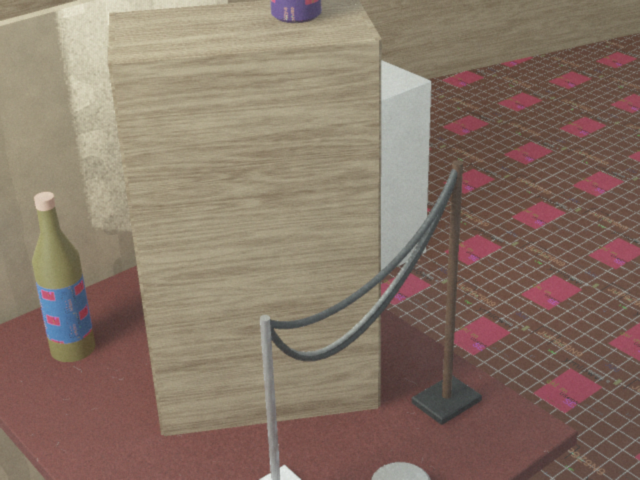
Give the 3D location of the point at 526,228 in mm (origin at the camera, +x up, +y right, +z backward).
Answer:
(36, 654, -3331)

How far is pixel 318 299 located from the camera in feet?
5.028

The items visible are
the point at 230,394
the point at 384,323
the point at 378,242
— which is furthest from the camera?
the point at 384,323

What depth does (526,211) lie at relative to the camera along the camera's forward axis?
342.0 centimetres

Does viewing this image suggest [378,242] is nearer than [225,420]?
Yes

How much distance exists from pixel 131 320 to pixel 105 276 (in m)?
0.174

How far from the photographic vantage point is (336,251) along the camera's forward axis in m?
1.494

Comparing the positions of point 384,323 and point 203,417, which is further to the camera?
point 384,323

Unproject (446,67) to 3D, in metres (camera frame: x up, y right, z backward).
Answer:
(0.713, 0.523, -4.351)

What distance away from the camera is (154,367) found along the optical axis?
1549 mm

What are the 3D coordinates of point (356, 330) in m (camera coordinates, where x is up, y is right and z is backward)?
(-0.124, 0.050, -1.443)

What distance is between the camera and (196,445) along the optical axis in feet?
5.255

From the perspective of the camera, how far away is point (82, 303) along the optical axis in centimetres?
174.5

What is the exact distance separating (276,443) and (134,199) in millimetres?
380

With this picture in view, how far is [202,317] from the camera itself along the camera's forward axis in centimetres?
151.6

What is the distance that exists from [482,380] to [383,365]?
165 millimetres

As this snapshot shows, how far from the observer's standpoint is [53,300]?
1714mm

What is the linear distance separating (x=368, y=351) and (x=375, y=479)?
0.204 metres

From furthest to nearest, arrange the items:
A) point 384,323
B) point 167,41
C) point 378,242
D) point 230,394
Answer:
1. point 384,323
2. point 230,394
3. point 378,242
4. point 167,41

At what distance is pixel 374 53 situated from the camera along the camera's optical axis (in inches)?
52.92

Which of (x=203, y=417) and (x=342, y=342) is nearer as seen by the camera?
(x=342, y=342)

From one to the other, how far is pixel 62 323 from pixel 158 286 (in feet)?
1.107

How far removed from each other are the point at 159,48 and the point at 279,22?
0.170 m
